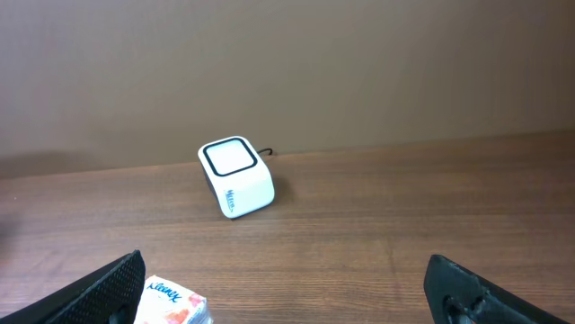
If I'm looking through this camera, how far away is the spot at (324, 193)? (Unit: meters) 0.481 m.
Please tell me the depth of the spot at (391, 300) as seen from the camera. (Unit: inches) 11.3 in.
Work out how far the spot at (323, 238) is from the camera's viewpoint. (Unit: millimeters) 381 mm.
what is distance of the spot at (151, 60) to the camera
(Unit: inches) 22.7 in.
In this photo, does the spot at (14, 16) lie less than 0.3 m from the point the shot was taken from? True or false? False.
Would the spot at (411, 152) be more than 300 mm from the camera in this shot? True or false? True.
